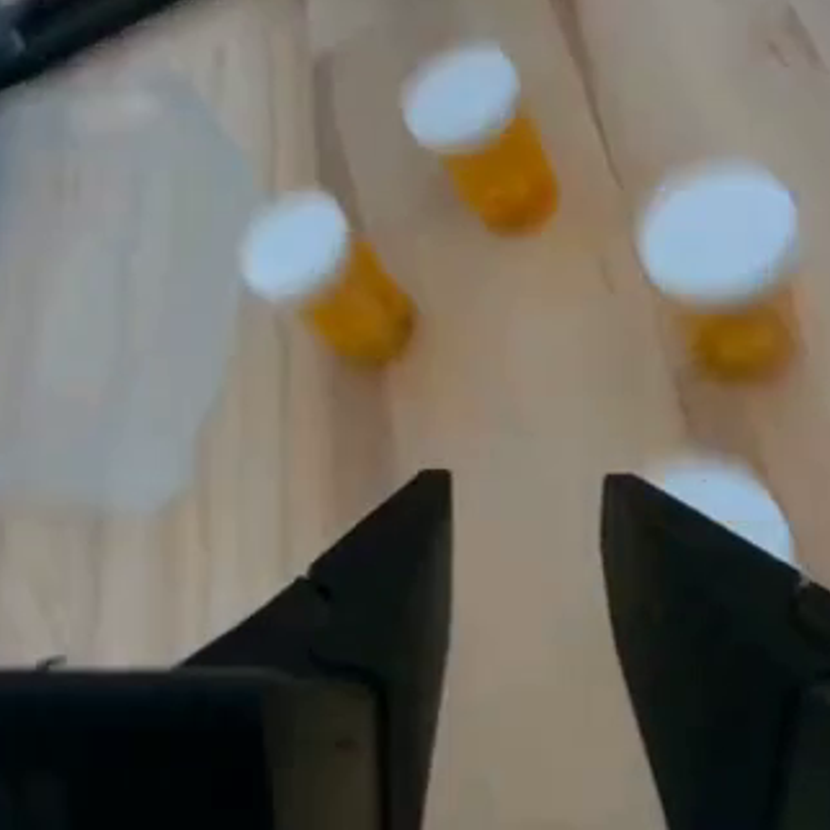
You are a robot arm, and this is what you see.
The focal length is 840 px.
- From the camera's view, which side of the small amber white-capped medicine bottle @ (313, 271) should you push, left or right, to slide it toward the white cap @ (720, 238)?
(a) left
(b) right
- a
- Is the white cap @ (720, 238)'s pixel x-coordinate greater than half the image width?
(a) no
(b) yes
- b
